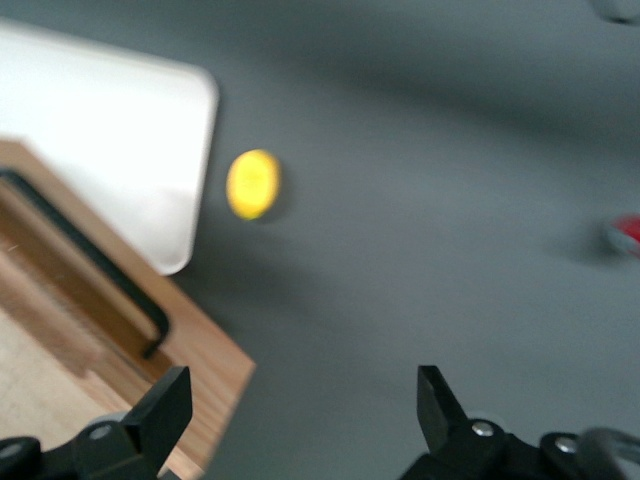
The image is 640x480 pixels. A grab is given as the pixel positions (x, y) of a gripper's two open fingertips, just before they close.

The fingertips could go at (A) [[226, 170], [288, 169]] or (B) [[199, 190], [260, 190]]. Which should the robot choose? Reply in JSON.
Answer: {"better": "A", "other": "finger_hits_object"}

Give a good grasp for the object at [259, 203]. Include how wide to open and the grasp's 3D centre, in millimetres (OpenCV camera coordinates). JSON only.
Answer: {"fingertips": [[223, 177], [291, 177]], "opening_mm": 87, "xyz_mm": [-85, -80, 491]}

